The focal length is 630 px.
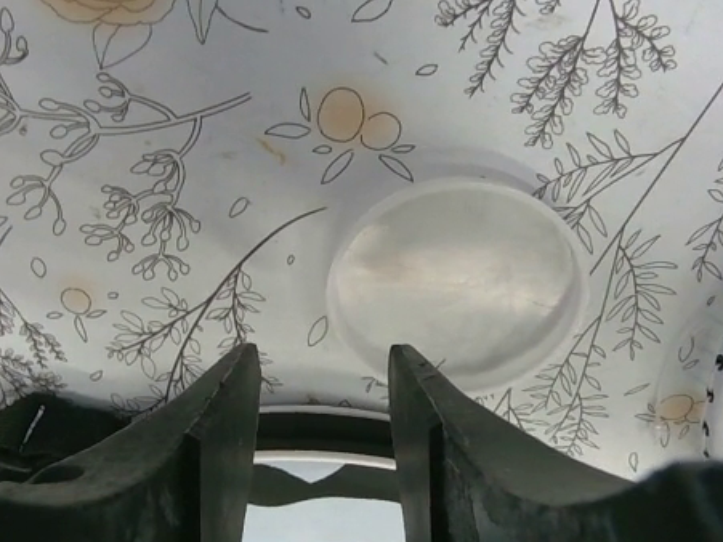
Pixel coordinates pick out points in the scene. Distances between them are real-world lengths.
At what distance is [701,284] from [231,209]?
0.403 ft

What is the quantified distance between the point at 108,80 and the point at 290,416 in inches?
4.15

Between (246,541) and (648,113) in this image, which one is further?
(246,541)

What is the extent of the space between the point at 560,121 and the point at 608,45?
1.8cm

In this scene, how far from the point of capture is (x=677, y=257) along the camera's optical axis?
0.533 ft

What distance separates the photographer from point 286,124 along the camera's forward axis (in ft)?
0.483

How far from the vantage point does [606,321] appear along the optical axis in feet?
0.568

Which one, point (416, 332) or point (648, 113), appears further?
point (416, 332)

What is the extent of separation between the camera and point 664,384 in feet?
0.602

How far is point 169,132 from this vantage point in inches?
5.86

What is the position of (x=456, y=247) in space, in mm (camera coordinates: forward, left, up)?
(162, -24, 6)

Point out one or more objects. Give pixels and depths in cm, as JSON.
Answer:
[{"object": "round translucent disc", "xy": [457, 276], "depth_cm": 16.7}]

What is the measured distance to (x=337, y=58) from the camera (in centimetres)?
13.9

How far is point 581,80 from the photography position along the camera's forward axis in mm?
141

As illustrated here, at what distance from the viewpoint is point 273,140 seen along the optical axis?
149 millimetres

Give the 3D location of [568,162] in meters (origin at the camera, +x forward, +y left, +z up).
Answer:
(0.150, -0.048, 0.025)

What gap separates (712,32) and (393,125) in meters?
0.069

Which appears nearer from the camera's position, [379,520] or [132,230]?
[132,230]
